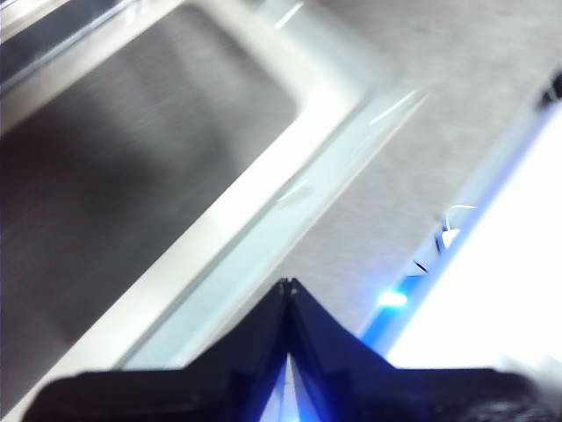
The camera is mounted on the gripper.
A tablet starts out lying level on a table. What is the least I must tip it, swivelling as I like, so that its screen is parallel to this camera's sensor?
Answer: 23 deg
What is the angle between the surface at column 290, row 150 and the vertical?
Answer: 90 deg
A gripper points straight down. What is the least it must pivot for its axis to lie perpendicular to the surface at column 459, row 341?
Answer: 3 deg
